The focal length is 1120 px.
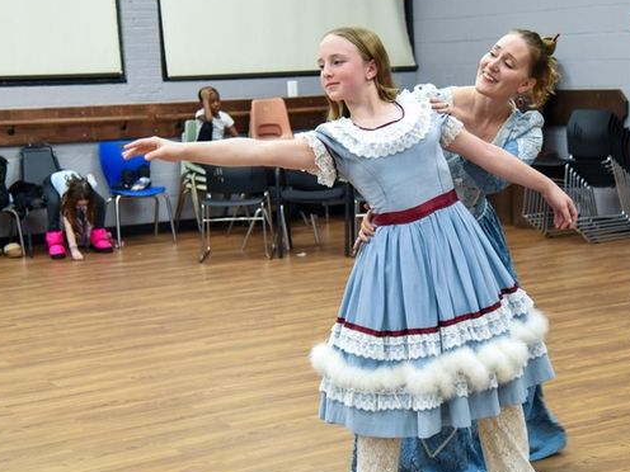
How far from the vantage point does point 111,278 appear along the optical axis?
7829mm

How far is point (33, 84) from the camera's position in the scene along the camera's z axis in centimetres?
955

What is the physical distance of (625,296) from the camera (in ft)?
20.7

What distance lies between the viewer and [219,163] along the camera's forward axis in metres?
2.81

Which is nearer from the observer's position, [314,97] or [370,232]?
[370,232]

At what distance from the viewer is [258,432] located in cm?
414

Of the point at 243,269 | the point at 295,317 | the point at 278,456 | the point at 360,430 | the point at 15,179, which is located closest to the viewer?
the point at 360,430

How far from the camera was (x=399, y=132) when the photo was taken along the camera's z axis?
283cm

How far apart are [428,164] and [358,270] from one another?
0.33 m

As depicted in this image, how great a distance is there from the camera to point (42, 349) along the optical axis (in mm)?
5719

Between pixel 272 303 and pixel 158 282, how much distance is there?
1.26 m

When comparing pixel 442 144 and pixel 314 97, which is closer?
pixel 442 144

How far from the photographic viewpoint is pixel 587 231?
336 inches

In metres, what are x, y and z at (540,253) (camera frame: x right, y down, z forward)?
(1.62, 0.12, 7.98)

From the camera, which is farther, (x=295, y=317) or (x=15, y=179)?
(x=15, y=179)

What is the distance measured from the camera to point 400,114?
2.90 meters

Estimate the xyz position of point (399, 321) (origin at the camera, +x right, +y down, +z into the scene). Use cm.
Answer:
(21, 21, 277)

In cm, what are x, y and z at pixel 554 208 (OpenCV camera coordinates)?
(64, -7, 296)

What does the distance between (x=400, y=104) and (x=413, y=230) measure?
349 millimetres

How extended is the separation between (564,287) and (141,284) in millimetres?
2788

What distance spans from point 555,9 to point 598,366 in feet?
17.2

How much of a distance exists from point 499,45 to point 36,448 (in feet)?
7.23

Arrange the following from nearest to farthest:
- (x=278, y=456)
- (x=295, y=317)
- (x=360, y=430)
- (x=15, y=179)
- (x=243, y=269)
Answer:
(x=360, y=430) → (x=278, y=456) → (x=295, y=317) → (x=243, y=269) → (x=15, y=179)
